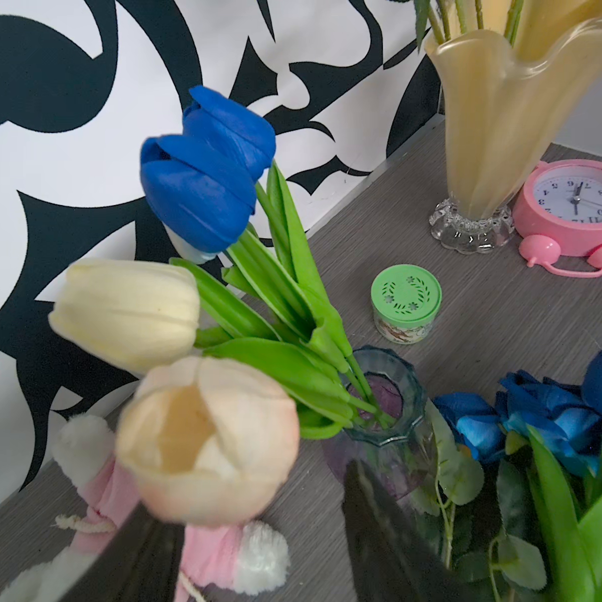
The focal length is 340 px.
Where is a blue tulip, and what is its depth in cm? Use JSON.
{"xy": [221, 122], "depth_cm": 13.5}
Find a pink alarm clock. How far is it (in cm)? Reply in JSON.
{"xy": [579, 203], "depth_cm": 37.6}
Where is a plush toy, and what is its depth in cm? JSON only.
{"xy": [235, 557], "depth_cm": 26.6}
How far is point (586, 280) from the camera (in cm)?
35.6
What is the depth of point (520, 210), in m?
0.392
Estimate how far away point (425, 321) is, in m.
0.330
